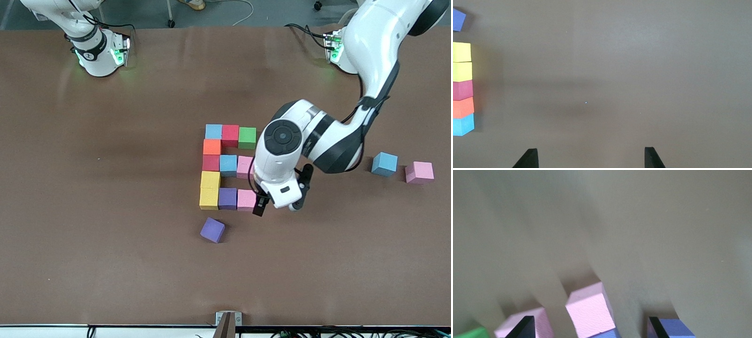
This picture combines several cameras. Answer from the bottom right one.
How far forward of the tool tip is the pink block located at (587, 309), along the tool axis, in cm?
12.3
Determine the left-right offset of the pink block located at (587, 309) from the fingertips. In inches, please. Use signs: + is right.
-0.5
